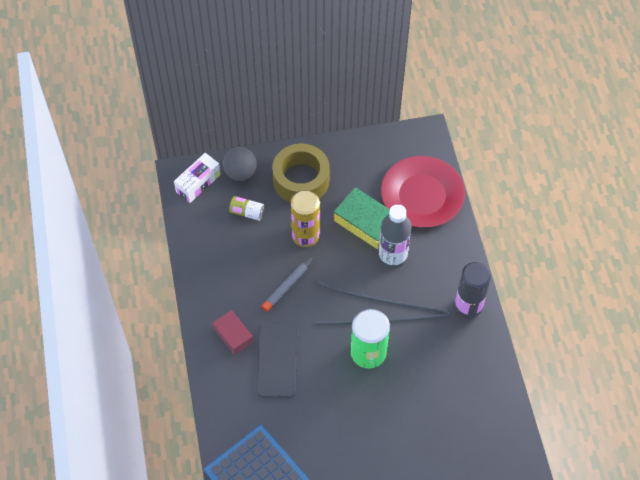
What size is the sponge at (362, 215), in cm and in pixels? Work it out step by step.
Real size: about 9.0 cm
Edge pixels: (342, 202), (380, 227)
Apparent size = sqrt((380 - 342)^2 + (227 - 202)^2) = 45 px
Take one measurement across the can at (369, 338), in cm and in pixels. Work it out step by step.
Real size: about 6.2 cm
Edge pixels: (352, 337), (387, 340)
Apparent size = sqrt((387 - 352)^2 + (340 - 337)^2) = 35 px
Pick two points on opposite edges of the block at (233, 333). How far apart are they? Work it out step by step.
Real size: about 7.2 cm
Edge pixels: (221, 317), (244, 347)
Apparent size = sqrt((244 - 221)^2 + (347 - 317)^2) = 38 px
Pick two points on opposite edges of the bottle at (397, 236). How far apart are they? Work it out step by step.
Real size: about 5.4 cm
Edge pixels: (380, 235), (409, 238)
Apparent size = sqrt((409 - 380)^2 + (238 - 235)^2) = 29 px
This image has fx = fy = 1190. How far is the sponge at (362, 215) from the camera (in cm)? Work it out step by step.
Distance from the camera = focal length * real size / apparent size = 1190 * 9.0 / 45 = 238.0 cm
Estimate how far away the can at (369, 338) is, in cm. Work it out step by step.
Distance from the camera = focal length * real size / apparent size = 1190 * 6.2 / 35 = 210.8 cm
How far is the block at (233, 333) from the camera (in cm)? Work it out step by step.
Distance from the camera = focal length * real size / apparent size = 1190 * 7.2 / 38 = 225.5 cm
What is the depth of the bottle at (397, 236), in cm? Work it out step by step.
Distance from the camera = focal length * real size / apparent size = 1190 * 5.4 / 29 = 221.6 cm
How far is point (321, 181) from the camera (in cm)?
233.9
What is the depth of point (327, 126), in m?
3.015
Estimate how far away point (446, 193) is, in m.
2.376
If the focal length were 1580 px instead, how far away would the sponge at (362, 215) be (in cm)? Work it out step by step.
Distance from the camera = focal length * real size / apparent size = 1580 * 9.0 / 45 = 316.0 cm
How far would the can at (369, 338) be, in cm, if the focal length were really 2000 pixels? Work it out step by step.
Distance from the camera = focal length * real size / apparent size = 2000 * 6.2 / 35 = 354.3 cm
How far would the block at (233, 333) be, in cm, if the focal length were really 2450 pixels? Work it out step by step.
Distance from the camera = focal length * real size / apparent size = 2450 * 7.2 / 38 = 464.2 cm
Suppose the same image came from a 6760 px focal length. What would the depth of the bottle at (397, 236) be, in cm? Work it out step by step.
Distance from the camera = focal length * real size / apparent size = 6760 * 5.4 / 29 = 1258.8 cm
